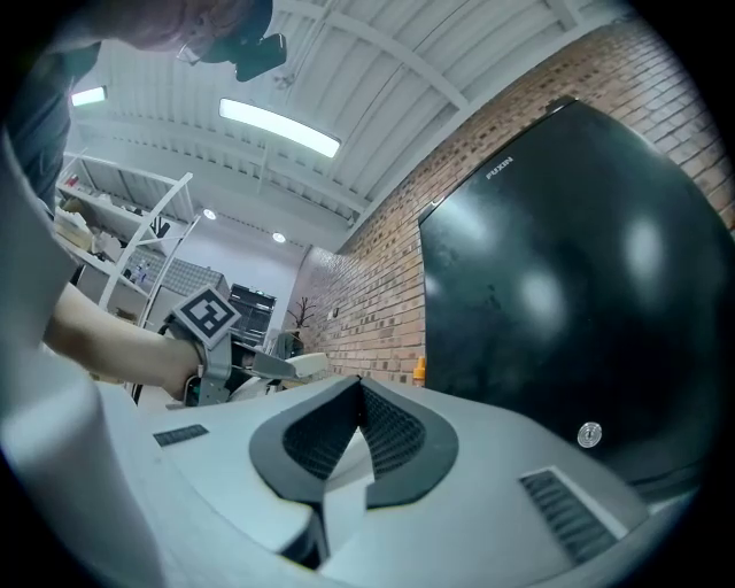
Question: Calculate the distance from the spot at pixel x=260, y=262 to the spot located at x=307, y=363. Use inches. Just the number.
Answer: 198.8

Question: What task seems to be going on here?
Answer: A person seems to be using hand-held grippers near a large black appliance or cabinet, but the exact task isn't clear.

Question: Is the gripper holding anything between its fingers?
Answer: Nothing clearly visible.

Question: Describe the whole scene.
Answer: A gripper with dark, textured fingertips is in the foreground of a room with a brick wall and a white ceiling with bright lights. A large, shiny black appliance or cabinet labelled FUXIN stands on the right. On the left, a person's arm is near another device with a black-and-white square marker, with white shelves full of items behind it.

